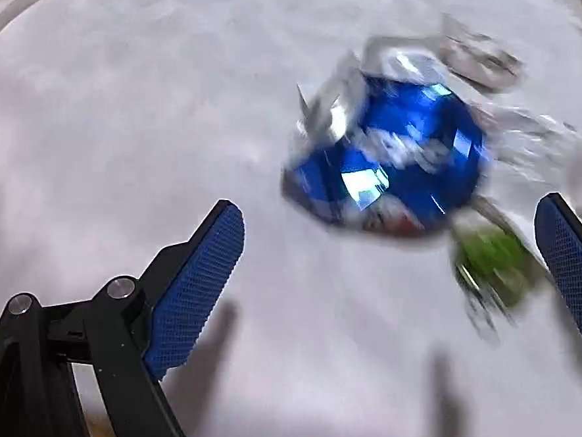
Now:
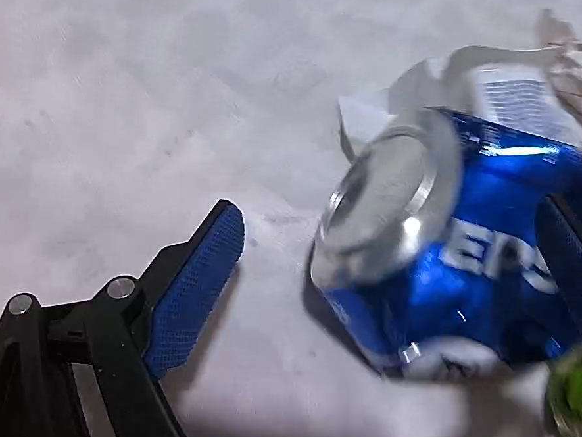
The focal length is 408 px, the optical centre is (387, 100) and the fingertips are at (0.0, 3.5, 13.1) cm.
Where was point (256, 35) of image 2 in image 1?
[238, 45]
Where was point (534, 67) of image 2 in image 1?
[426, 47]
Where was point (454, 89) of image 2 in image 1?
[371, 65]
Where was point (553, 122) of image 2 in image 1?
[440, 81]
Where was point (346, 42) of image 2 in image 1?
[302, 47]
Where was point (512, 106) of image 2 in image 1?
[408, 71]
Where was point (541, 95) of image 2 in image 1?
[431, 65]
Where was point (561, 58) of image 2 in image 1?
[452, 42]
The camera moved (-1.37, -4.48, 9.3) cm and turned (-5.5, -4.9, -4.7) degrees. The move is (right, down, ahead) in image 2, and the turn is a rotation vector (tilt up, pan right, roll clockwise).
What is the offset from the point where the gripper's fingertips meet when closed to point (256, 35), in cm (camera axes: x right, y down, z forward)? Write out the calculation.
Match in image 1: (238, 45)
Lens distortion: small
Corrected for the turn = (238, 45) rotated by (5.5, 4.9, 4.7) degrees = (281, -4)
Disparity in y = -4 − 35 = -39 px
Pixels from centre = -4 − 100 = -104 px
Depth = (focal length × move down − pixels from centre × move ahead) / disparity = (408 × (-4.48) − (-104) × 9.3) / (-39) = (-1827.84 − (-967.2)) / (-39) = -860.64 / (-39) = 22.1 cm
Right of the camera ≈ -7.4 cm
Down from the camera ≈ -3.7 cm
From the fingertips = (right, down, depth) − fingertips = (-7.4, -3.7, 22.1) − (0.0, 3.5, 13.1) = (-7.4, -7.2, 9.0) cm
Between the fingers? no
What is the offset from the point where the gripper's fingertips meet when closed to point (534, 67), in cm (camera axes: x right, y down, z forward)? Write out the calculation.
Match in image 1: (426, 47)
Lens distortion: too large to triangulate
Depth by eye ≈ 18.2 cm
Right of the camera ≈ 6.9 cm
Down from the camera ≈ -1.5 cm
From the fingertips = (right, down, depth) − fingertips = (6.9, -1.5, 18.2) − (0.0, 3.5, 13.1) = (6.9, -5.0, 5.1) cm
Between the fingers? no
